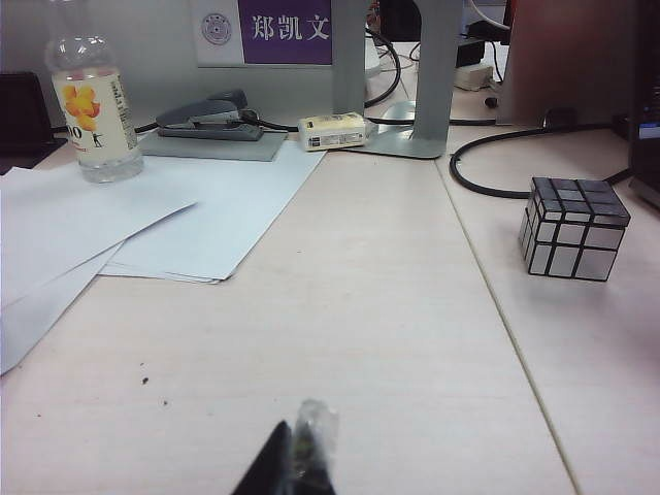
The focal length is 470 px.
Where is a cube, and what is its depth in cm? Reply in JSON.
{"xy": [575, 221], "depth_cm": 33.6}
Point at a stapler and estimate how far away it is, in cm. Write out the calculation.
Location: (211, 118)
Edges: (209, 96), (209, 138)
Size in the image = 138 - 96 = 42 px
Actual size ≈ 5.2 cm
Depth = focal length × actual size / size in the image = 470 × 5.2 / 42 = 58.2 cm
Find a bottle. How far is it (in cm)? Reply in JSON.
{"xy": [80, 64], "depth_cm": 45.5}
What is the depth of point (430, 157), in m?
0.558
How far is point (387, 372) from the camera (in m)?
0.284
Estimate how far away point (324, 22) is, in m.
0.573
